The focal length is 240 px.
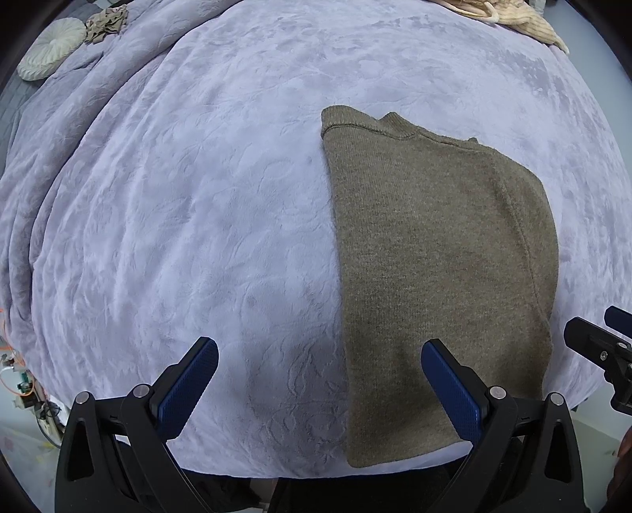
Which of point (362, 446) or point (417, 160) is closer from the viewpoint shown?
point (362, 446)

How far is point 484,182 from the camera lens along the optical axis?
6.84 inches

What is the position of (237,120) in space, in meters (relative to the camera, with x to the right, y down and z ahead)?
(-0.086, -0.158, 0.215)

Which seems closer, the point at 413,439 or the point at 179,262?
the point at 413,439

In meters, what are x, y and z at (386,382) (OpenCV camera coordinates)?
(0.047, 0.077, 0.147)

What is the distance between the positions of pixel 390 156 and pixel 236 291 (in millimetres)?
175

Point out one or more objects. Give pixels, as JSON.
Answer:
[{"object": "crumpled beige cloth", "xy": [106, 25]}]

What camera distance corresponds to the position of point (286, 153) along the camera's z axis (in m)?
0.20

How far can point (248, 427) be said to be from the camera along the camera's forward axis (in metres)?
0.18

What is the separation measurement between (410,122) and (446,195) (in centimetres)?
8.7

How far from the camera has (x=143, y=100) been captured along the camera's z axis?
9.00 inches

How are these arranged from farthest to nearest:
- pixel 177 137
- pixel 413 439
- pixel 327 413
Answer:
pixel 177 137
pixel 327 413
pixel 413 439

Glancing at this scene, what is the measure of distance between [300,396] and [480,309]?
0.517 ft

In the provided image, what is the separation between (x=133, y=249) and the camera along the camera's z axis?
8.14 inches

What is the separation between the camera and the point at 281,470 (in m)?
0.18

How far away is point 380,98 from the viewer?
0.20 metres

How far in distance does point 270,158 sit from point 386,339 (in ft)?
0.60

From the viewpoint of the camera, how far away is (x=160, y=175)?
0.21 meters
